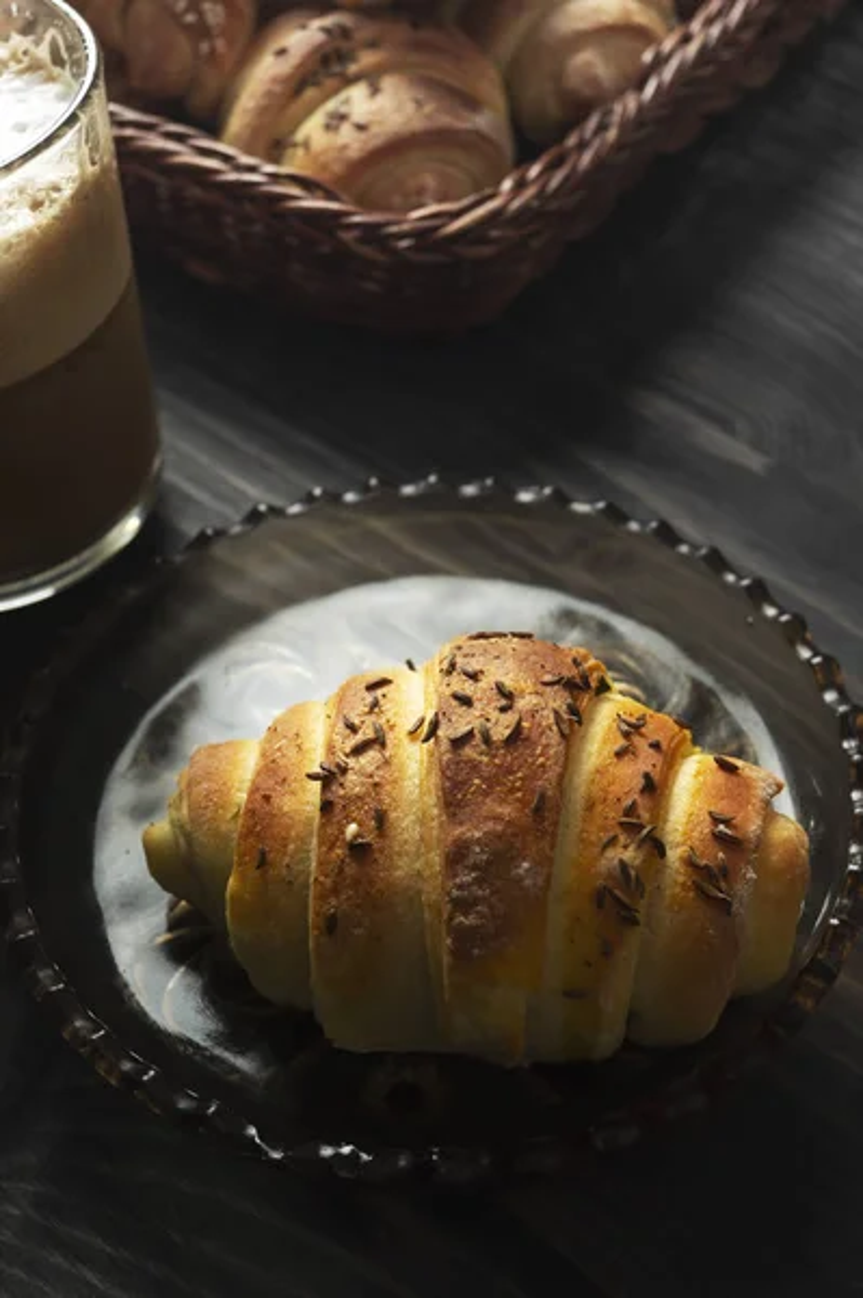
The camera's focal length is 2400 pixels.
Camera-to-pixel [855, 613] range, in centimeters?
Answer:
Approximately 59 cm
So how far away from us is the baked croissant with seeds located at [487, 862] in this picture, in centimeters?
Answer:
Approximately 45 cm
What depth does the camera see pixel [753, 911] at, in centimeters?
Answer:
Approximately 47 cm
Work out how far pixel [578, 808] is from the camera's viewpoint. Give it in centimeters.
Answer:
Approximately 47 cm
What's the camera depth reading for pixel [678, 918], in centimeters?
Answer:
Approximately 46 cm
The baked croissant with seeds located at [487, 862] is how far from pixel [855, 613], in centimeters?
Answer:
Approximately 18 cm
